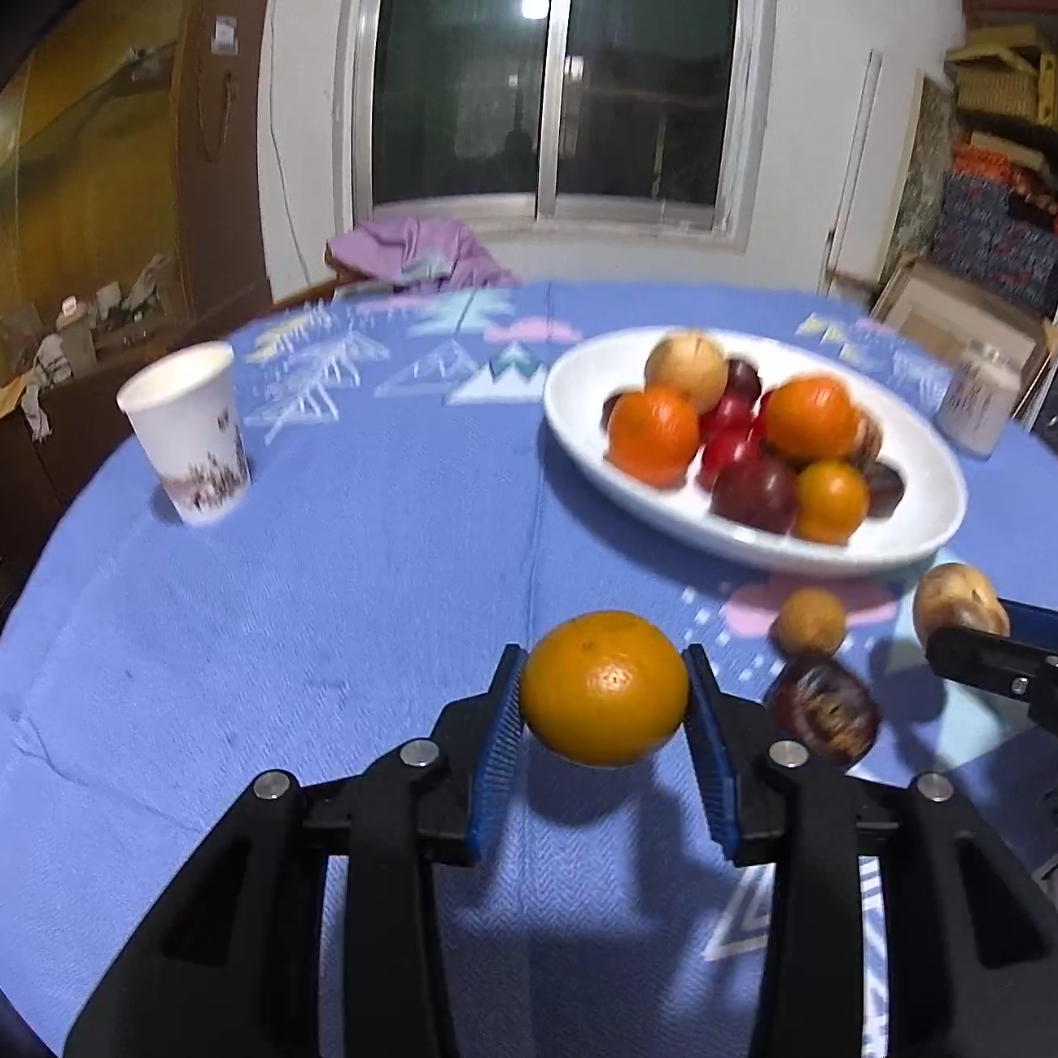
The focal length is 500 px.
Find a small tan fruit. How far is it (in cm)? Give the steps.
Position in the image: (688, 361)
Edges: (654, 348), (726, 387)
Apparent size = √((726 - 654)² + (387 - 348)²) = 82 px
Real size ≈ 4.2 cm
Distance from the camera = focal length × real size / apparent size = 500 × 4.2 / 82 = 25.6 cm
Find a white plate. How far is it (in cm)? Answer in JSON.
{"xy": [602, 365], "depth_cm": 32.2}
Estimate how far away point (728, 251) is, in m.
1.279
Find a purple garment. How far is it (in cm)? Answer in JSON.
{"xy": [426, 255], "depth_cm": 90.3}
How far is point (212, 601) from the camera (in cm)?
18.0
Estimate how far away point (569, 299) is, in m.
0.497
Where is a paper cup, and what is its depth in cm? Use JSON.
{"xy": [191, 446], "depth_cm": 18.9}
